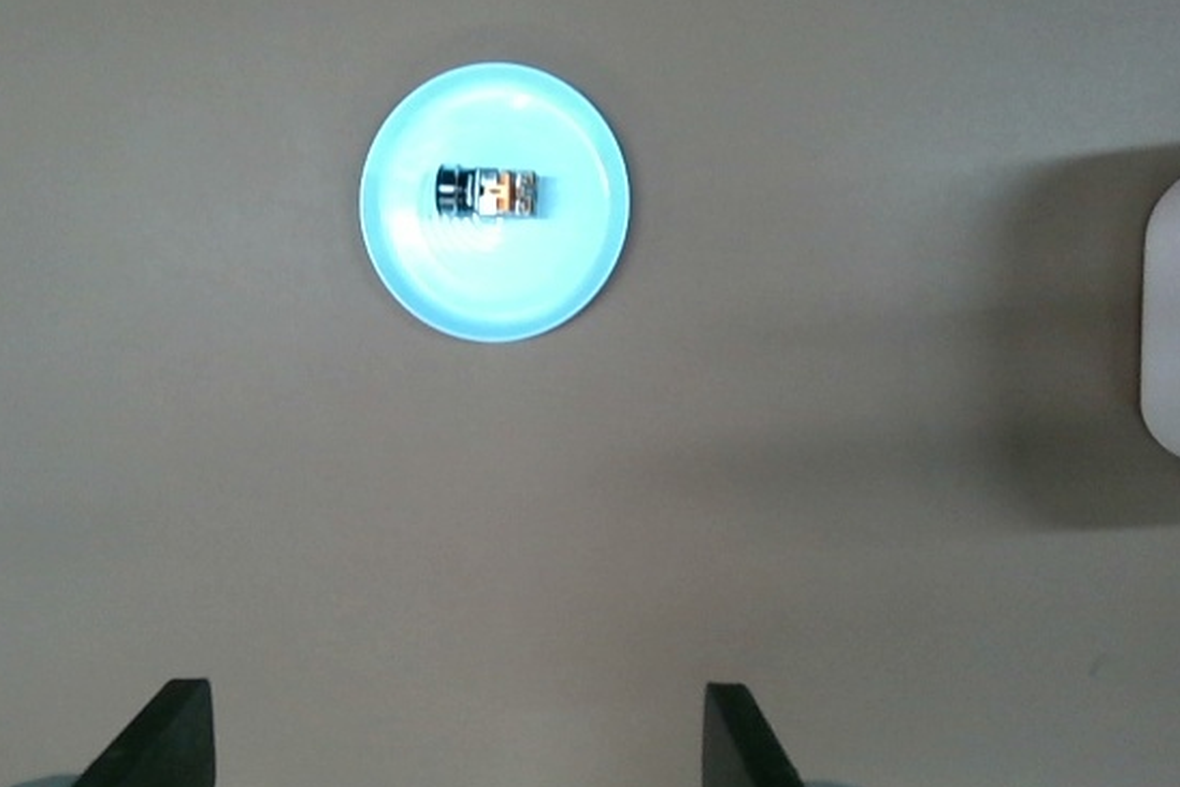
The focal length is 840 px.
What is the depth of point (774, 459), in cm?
59.9
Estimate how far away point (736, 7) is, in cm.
55.1
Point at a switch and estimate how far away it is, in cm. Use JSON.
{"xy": [488, 192], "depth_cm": 55.4}
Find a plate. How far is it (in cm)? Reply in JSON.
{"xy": [559, 287], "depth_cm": 58.5}
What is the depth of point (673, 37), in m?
0.558
